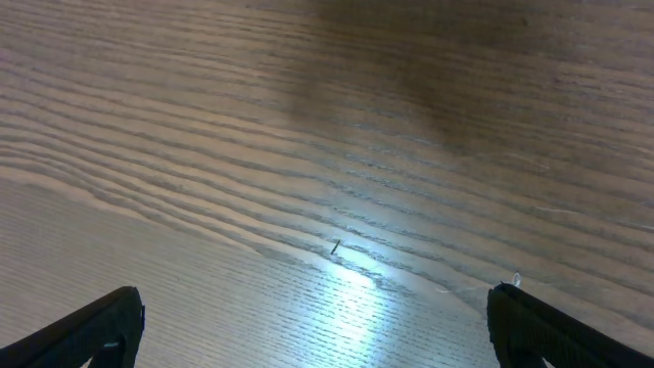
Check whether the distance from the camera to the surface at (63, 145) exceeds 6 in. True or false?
true
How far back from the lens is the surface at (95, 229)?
~9.3 in
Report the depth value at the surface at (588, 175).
~6.6 in
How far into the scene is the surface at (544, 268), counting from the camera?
~7.0 in
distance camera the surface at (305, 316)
~8.3 in
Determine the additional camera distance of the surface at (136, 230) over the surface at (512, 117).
~2.3 in
